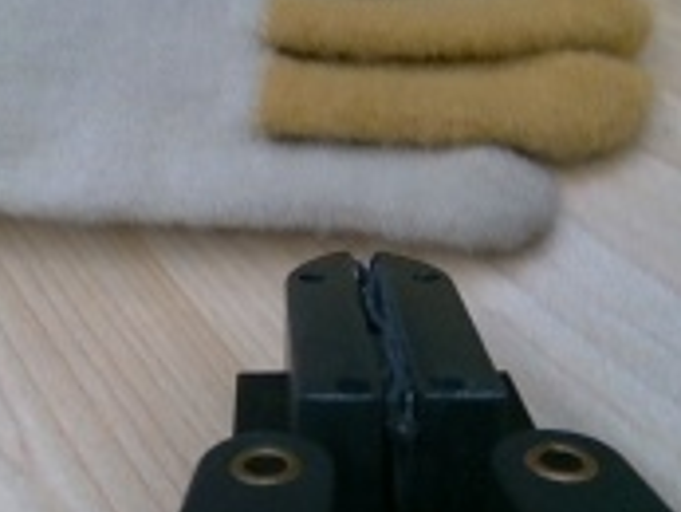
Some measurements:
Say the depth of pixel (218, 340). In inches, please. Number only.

5.6

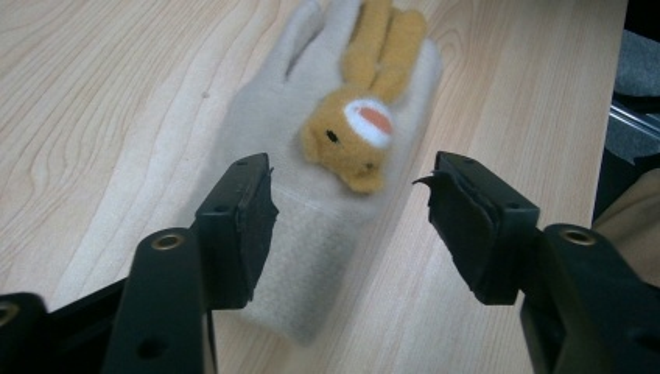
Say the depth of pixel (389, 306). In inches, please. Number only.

6.5

